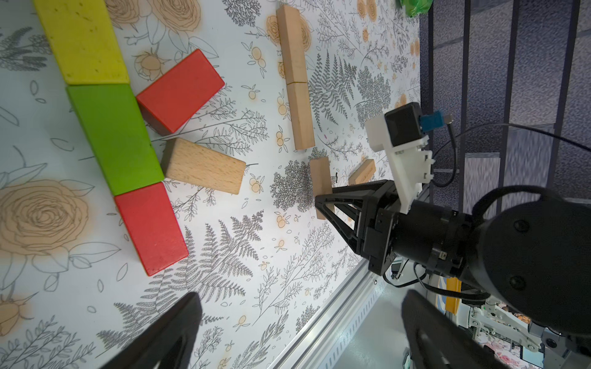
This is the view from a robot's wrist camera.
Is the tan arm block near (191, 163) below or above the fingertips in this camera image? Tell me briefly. In the camera image, the tan arm block near (191, 163) is above the fingertips.
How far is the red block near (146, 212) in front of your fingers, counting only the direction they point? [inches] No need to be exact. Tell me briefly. Roughly 2 in ahead of the tips.
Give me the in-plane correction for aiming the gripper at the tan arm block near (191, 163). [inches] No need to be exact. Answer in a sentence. Slide 3 in to the left and 1 in up.
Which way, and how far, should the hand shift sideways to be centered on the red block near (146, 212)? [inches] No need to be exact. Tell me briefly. Around 4 in to the left.
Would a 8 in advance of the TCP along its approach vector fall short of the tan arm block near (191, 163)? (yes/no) no
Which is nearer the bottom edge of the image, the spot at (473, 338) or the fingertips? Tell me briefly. The spot at (473, 338) is nearer the bottom of the image than the fingertips.
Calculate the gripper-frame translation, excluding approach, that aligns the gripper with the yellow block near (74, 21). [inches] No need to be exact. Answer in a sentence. Move 5 in to the left and 4 in up to align with the yellow block near (74, 21).
